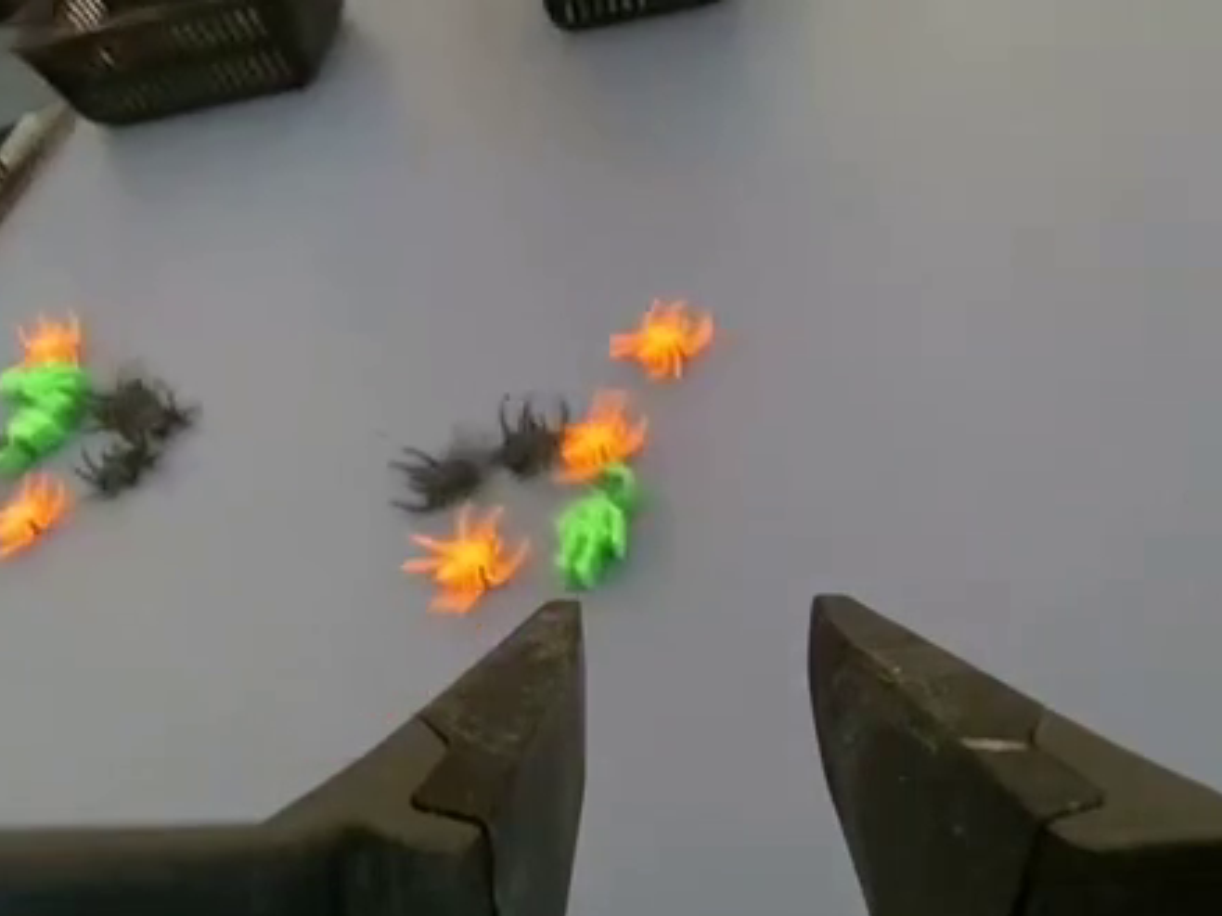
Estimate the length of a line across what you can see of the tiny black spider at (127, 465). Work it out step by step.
Actual size ≈ 2.5 cm
Edges: (84, 479), (156, 456)
Apparent size = √((156 - 84)² + (479 - 456)²) = 76 px
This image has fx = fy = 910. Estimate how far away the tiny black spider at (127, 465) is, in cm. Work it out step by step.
Depth = focal length × actual size / apparent size = 910 × 2.5 / 76 = 29.9 cm
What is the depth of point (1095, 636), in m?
0.203
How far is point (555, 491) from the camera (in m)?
0.261
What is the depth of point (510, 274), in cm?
32.9
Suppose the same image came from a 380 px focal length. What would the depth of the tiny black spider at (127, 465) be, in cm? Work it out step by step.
Depth = focal length × actual size / apparent size = 380 × 2.5 / 76 = 12.5 cm
